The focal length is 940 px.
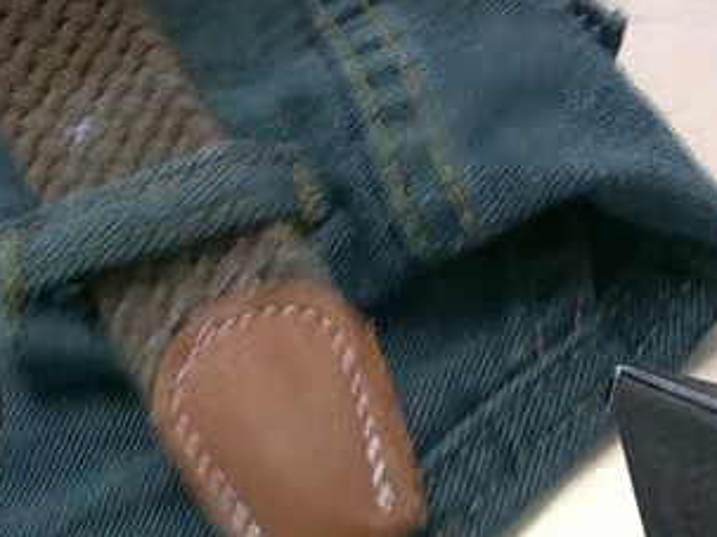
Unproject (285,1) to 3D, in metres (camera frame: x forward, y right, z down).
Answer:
(0.163, -0.013, -0.045)

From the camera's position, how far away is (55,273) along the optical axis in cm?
12.9

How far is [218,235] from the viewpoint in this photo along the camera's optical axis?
129 millimetres

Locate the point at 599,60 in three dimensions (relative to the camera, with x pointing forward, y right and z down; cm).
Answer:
(14.9, 3.6, -3.1)

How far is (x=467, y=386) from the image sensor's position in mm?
139

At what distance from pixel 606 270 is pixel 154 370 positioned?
69mm

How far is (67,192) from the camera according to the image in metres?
0.14

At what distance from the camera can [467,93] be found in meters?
0.15

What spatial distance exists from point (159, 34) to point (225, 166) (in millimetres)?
31

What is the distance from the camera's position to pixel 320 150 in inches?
5.75

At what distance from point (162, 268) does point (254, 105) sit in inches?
1.44

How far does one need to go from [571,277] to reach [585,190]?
0.01 m

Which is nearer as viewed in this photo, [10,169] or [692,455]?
[692,455]

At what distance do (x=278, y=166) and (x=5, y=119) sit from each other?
0.147 feet

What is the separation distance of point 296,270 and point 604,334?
48 millimetres

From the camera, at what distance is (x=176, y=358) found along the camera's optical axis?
125 mm

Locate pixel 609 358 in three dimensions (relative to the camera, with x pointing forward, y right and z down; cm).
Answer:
(14.2, 3.6, 1.3)

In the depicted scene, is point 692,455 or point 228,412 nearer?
point 692,455

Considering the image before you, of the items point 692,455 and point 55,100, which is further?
point 55,100

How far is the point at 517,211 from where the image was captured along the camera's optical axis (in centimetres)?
13.5

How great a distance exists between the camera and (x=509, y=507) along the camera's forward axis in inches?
5.38
